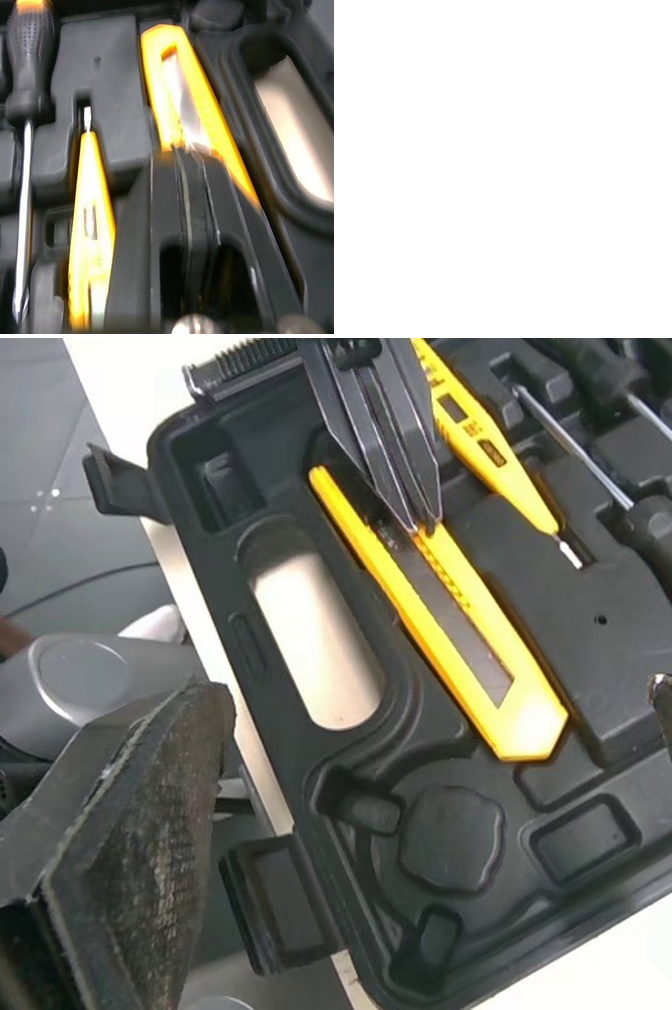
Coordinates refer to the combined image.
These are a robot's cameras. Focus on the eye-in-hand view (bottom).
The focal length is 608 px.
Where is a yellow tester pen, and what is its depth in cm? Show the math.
Pixel: (489, 428)
Endpoints: (460, 456), (497, 425)
Span in the image = √((497 - 460)² + (456 - 425)²) = 48 px
Real span ≈ 1.7 cm
Distance from the camera = focal length · real span / span in the image = 608 · 1.7 / 48 = 21.5 cm
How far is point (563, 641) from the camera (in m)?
0.168
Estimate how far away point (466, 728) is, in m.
0.166
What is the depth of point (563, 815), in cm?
15.4
